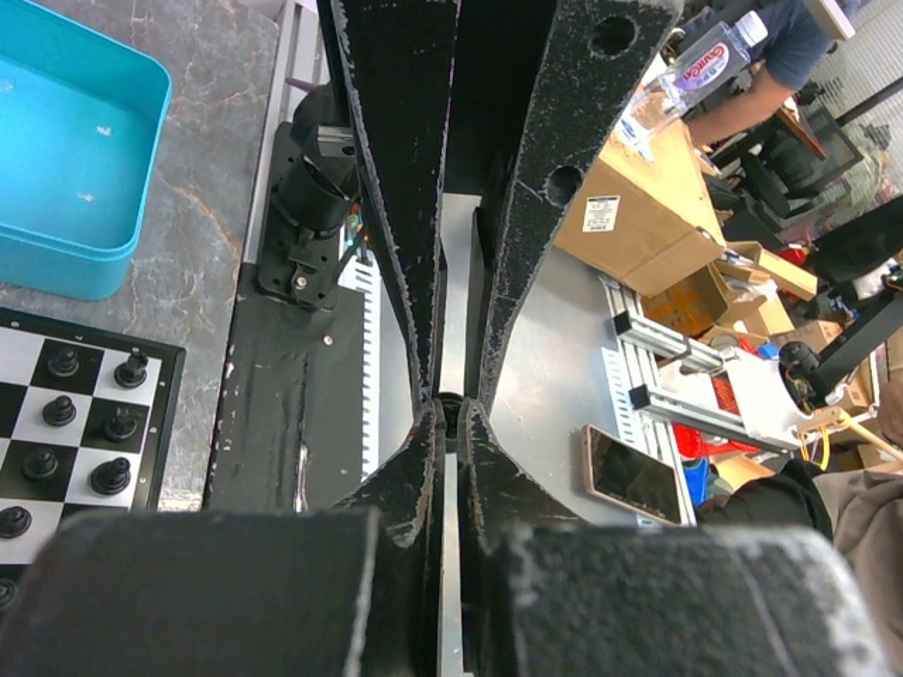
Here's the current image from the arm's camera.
If an object at the centre and the chessboard at (89,395) were listed from right to left, would the chessboard at (89,395) be listed before or after the centre object?
=> after
When listing objects in order starting from the image's left edge, does the black pawn at (110,476) come before or after the gripper?
=> before
Where would you grab the blue tray at (82,98), its right or left side, to pull it out toward the nearest side edge of the image?
=> left
Suppose the image were accidentally flipped left-to-right. On which side of centre would the black pawn at (110,476) then be, left or right?
=> right
